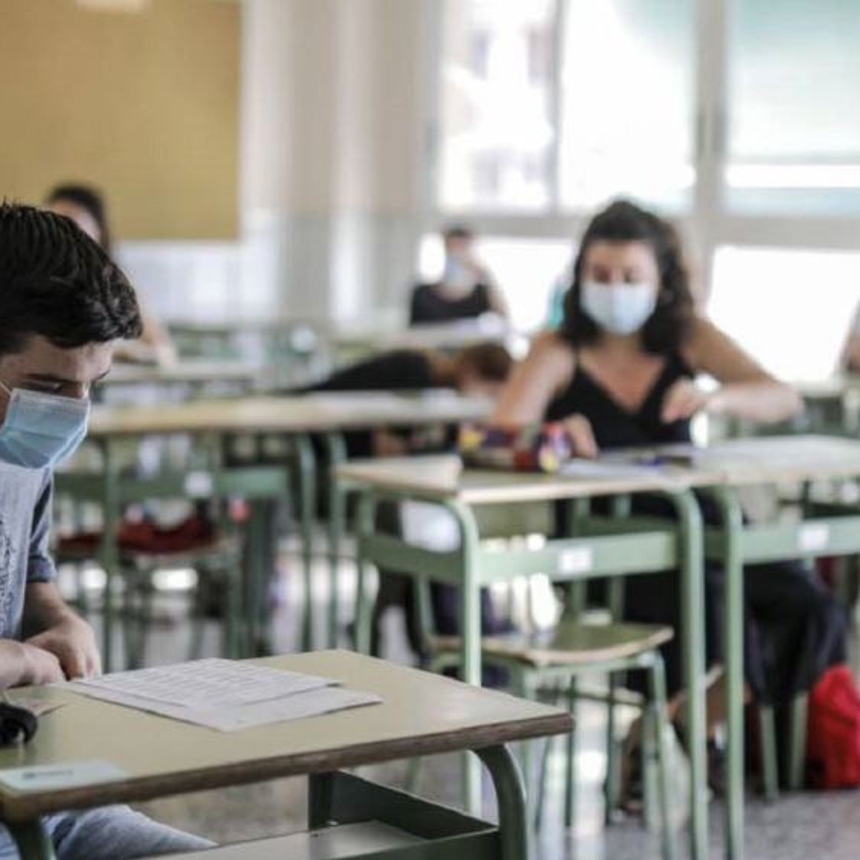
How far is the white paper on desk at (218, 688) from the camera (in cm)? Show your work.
Edge pixels: (75, 690), (322, 678)
True size ≈ 27.8 cm
Apparent size = √((322 − 75)² + (690 − 678)²) = 247 px
Focal length ≈ 2220 px
Distance from the camera = focal length × true size ÷ apparent size = 2220 × 27.8 ÷ 247 = 249.9 cm
